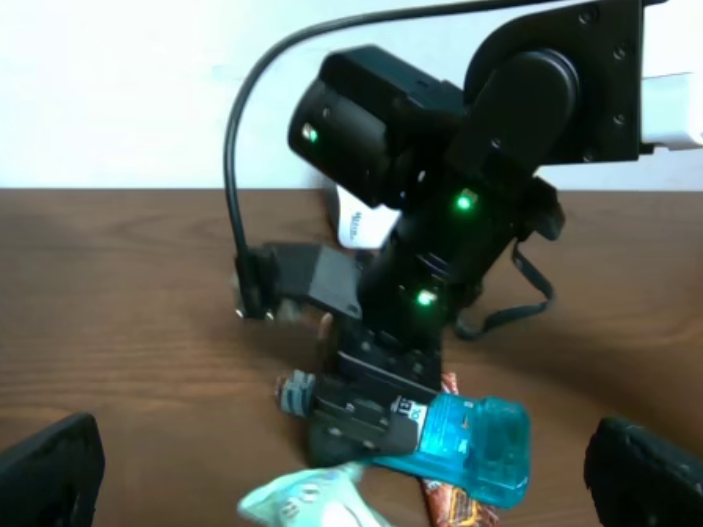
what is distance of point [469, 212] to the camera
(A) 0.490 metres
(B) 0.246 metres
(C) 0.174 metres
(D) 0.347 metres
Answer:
(B) 0.246 metres
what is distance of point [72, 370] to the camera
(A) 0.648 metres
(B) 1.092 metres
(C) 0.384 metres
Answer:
(C) 0.384 metres
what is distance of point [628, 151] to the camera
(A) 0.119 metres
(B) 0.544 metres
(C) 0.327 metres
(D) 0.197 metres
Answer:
(D) 0.197 metres
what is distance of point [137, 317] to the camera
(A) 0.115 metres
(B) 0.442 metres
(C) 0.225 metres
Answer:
(B) 0.442 metres
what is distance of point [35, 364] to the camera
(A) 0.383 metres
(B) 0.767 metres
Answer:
(A) 0.383 metres
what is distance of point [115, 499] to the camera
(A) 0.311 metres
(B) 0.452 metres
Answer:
(A) 0.311 metres
